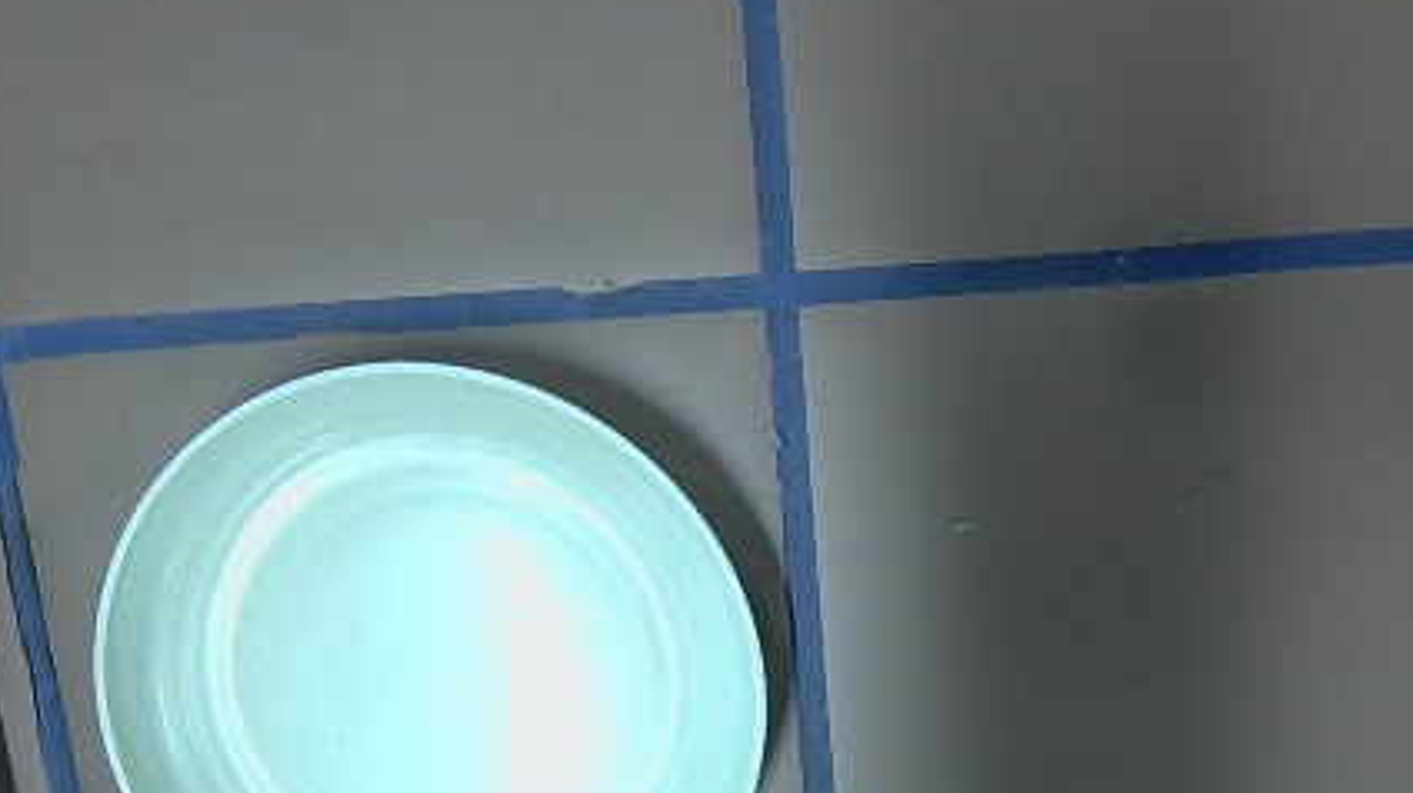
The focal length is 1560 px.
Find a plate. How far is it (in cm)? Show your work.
Pixel: (428, 661)
Endpoints: (100, 729), (753, 633)
Span in pixels = sqrt((753 - 100)^2 + (729 - 633)^2) = 660 px
Physical span ≈ 19.6 cm
Distance = focal length * physical span / span in pixels = 1560 * 19.6 / 660 = 46.3 cm
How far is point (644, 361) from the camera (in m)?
0.456
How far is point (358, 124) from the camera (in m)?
0.439
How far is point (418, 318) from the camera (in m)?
0.452
